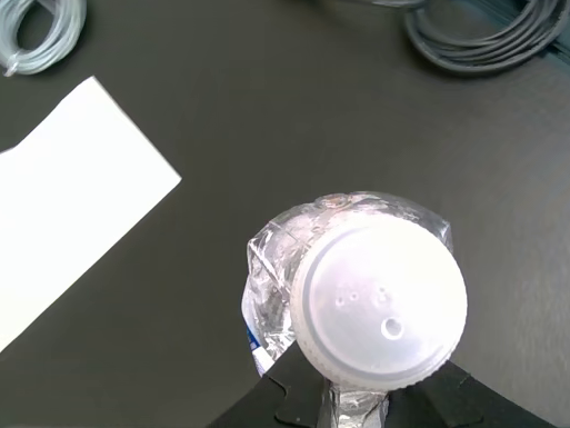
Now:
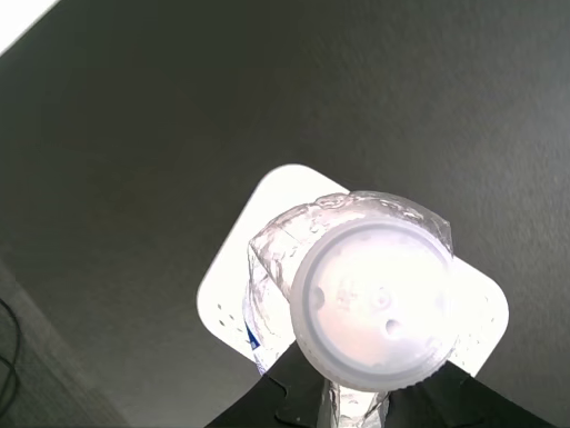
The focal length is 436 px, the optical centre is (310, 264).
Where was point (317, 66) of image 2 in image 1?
hidden
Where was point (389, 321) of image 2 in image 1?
moved
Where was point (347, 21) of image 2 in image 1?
hidden
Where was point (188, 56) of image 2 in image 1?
[197, 299]
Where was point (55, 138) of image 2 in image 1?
[90, 368]
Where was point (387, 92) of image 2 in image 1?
hidden
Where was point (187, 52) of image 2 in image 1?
[196, 296]
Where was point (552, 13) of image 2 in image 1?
[484, 251]
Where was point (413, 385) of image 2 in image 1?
on the gripper
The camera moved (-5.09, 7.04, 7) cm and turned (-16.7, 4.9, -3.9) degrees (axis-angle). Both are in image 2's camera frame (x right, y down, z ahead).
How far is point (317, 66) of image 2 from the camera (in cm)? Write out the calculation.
Match in image 1: hidden, so can't triangulate
Depth by eye ≈ 34.5 cm
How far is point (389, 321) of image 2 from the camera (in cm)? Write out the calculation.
Match in image 1: it moved, so can't triangulate
Depth by eye ≈ 6.7 cm
